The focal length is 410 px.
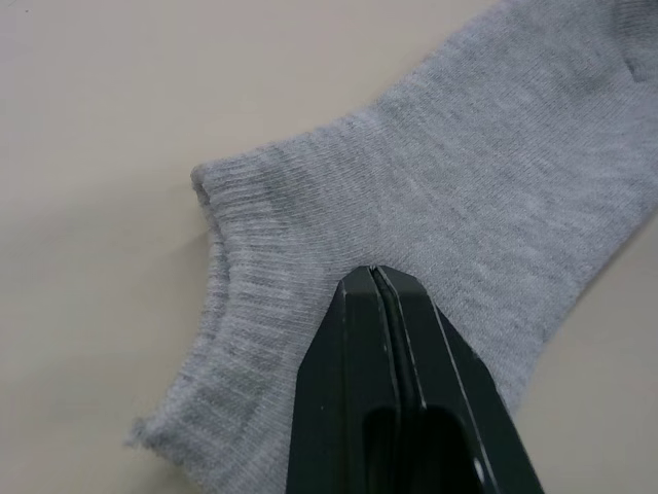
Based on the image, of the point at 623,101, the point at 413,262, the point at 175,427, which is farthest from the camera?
the point at 623,101

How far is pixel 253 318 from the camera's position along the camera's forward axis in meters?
0.082

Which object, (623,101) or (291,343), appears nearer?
(291,343)

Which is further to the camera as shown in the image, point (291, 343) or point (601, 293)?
point (601, 293)

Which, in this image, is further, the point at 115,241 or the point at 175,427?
the point at 115,241

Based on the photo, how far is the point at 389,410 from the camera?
0.057 m

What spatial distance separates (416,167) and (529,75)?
54 mm

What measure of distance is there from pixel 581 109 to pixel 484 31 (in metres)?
0.041

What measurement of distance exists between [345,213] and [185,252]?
4.0 centimetres

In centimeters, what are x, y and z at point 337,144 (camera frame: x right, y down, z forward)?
(0.3, -2.5, 10.1)

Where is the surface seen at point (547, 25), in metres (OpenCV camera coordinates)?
(0.073, -0.073, 0.131)

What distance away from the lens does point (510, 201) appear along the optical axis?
11.1 centimetres

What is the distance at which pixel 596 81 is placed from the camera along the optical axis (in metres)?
0.134

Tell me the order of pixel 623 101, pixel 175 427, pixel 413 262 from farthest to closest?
pixel 623 101, pixel 413 262, pixel 175 427

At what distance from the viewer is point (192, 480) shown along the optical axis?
7.1cm

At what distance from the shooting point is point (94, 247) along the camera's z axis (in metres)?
0.105

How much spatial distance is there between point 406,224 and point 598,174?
6.6 centimetres

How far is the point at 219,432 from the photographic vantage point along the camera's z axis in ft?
0.239

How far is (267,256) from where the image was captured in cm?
8.8

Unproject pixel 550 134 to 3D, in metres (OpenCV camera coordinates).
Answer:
(0.069, -0.034, 0.123)

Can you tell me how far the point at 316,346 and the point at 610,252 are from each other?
92mm

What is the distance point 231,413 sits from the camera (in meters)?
0.074

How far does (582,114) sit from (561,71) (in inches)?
0.61
